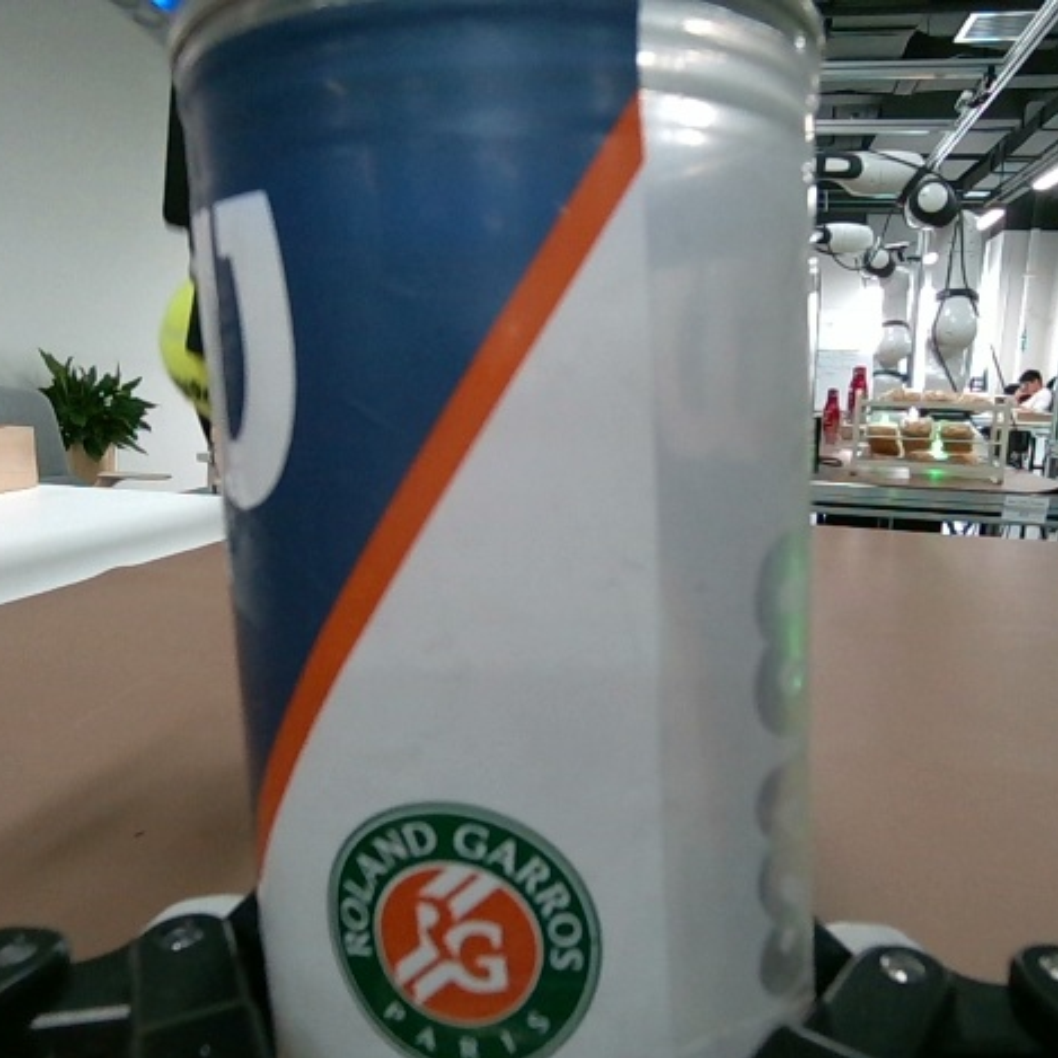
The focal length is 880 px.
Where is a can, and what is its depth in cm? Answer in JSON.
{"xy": [495, 540], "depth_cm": 8.1}
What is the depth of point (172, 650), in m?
0.56
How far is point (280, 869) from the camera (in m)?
0.10
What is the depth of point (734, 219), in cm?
8.2
